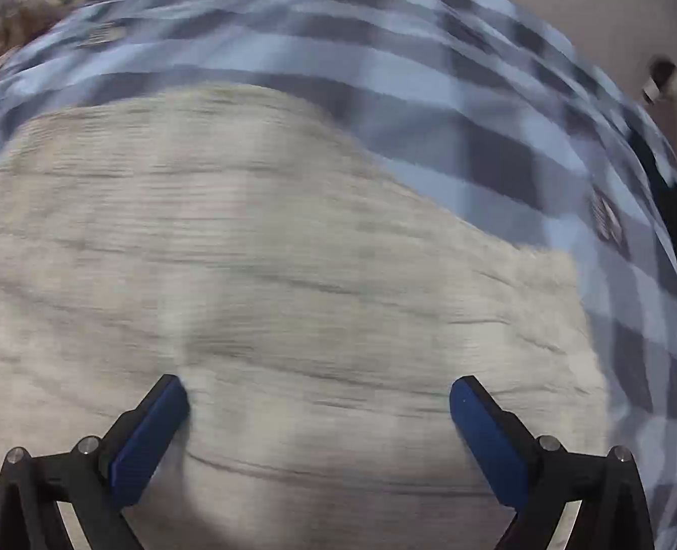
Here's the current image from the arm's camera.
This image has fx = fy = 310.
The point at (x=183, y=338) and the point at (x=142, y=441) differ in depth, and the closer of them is the point at (x=142, y=441).
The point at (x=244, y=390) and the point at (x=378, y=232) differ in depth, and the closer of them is the point at (x=244, y=390).
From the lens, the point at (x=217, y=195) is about 120 mm away.
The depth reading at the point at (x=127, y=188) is 118 mm.
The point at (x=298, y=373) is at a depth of 108 mm.
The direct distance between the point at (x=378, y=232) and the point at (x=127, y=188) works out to 120 mm.
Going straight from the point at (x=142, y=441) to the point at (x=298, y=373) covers 60 mm.
